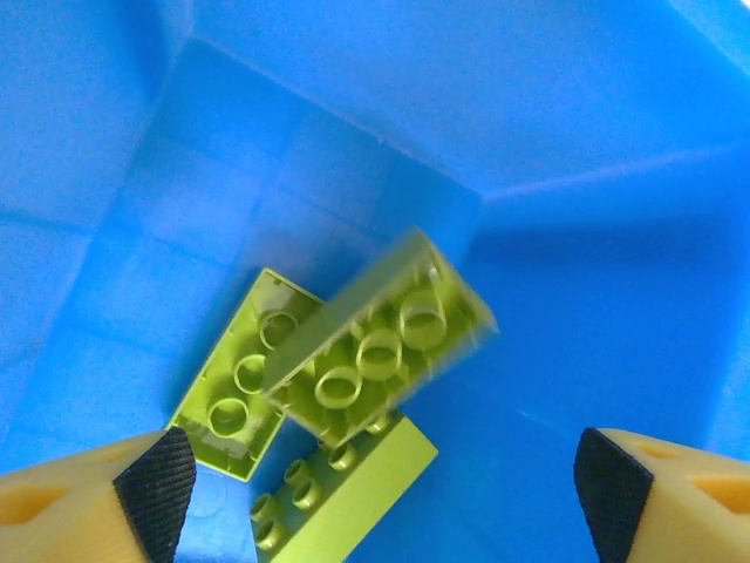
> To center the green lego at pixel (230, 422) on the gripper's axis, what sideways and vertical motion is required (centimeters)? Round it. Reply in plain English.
To line the gripper up with the green lego at pixel (230, 422) in its own frame, it should move 5 centimeters to the left and 3 centimeters down.
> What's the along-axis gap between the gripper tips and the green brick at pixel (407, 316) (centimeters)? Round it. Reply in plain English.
Roughly 4 centimeters.
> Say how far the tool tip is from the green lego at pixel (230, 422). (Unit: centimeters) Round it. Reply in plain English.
About 7 centimeters.
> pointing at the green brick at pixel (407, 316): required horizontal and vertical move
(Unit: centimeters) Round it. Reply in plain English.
Needs 1 centimeter to the right and 1 centimeter up to point at the green brick at pixel (407, 316).
